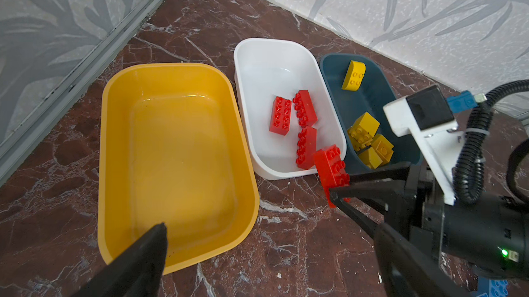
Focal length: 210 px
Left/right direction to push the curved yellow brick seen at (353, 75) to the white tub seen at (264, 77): left.
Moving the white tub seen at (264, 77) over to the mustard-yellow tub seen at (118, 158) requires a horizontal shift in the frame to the left.
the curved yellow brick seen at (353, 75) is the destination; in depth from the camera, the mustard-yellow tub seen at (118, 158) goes farther
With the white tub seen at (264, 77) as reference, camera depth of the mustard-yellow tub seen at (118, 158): closer.
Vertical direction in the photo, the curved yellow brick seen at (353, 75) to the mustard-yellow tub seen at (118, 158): down.
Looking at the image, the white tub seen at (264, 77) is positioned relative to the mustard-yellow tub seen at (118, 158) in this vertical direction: up.
